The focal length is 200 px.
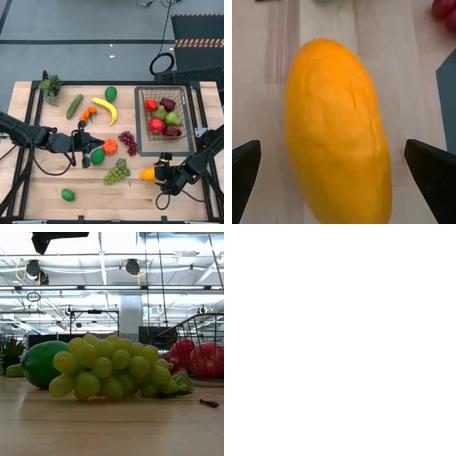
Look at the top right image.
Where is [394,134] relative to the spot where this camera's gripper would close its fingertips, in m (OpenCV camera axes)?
(0.042, -0.003, 0.043)

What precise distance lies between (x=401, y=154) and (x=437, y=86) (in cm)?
6.1

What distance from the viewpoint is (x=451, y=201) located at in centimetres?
8.2

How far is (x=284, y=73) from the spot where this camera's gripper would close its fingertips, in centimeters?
7.0

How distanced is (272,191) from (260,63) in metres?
0.09

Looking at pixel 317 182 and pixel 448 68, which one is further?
pixel 448 68

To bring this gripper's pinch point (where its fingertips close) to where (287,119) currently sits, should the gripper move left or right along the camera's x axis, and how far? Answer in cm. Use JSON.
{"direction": "left", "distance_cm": 2.2}

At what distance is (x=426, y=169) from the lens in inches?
3.76

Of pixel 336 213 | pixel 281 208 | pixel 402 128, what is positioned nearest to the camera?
pixel 336 213

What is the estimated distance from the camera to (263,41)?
0.15 metres

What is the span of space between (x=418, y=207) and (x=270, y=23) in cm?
17.3

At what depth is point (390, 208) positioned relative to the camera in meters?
0.10

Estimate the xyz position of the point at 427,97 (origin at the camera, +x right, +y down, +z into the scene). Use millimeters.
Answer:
(62, -11, 164)

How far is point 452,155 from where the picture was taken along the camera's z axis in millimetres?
91

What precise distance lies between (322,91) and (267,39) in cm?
8.7

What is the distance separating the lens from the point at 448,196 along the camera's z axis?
84 millimetres

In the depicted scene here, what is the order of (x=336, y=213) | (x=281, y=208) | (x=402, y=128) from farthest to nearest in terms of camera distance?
(x=402, y=128) > (x=281, y=208) > (x=336, y=213)

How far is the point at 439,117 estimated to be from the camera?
0.16 metres

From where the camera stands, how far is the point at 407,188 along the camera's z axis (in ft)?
0.48

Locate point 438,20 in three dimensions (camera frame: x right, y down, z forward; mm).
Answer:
(77, -76, 179)

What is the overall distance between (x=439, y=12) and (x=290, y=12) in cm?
11.7

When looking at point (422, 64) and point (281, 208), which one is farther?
point (422, 64)

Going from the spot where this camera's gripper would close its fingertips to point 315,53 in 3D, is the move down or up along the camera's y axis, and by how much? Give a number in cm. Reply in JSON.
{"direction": "up", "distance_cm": 4.9}

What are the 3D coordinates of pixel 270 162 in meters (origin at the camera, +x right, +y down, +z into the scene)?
(-0.050, 0.035, 0.131)

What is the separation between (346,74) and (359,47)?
7.2 centimetres

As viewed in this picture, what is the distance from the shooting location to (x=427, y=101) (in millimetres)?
163
